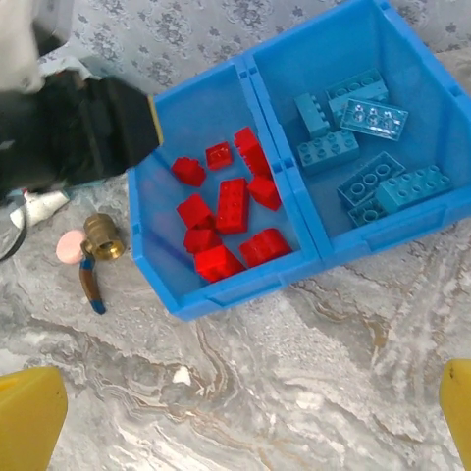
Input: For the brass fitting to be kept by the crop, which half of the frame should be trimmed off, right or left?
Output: Right.
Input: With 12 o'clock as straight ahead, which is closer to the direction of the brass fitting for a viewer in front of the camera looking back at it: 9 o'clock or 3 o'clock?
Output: 3 o'clock.
